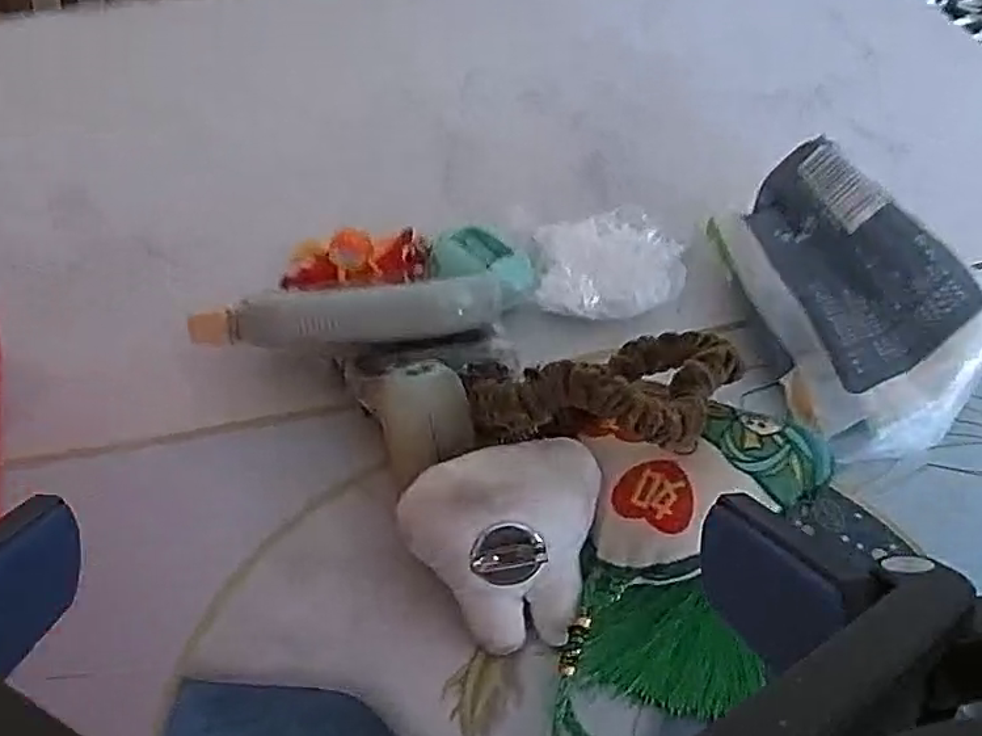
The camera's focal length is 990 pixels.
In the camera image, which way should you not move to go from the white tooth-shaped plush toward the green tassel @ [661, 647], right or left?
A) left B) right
A) left
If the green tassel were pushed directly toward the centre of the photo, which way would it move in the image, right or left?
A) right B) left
B) left
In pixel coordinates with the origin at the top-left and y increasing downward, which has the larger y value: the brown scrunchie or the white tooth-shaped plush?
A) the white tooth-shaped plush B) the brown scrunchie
A) the white tooth-shaped plush
